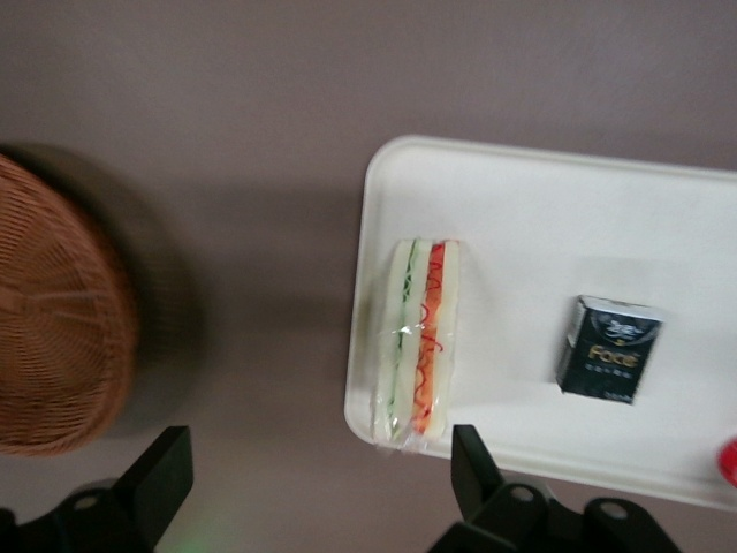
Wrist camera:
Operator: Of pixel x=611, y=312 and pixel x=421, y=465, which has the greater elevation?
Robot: pixel x=611, y=312
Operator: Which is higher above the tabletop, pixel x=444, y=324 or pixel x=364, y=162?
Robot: pixel x=444, y=324
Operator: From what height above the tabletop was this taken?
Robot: 34.1 cm
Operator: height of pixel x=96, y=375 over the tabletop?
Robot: 1.9 cm
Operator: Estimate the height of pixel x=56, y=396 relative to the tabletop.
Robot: 2.0 cm
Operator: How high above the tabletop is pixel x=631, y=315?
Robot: 2.6 cm
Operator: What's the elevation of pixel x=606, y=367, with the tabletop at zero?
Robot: 3.0 cm
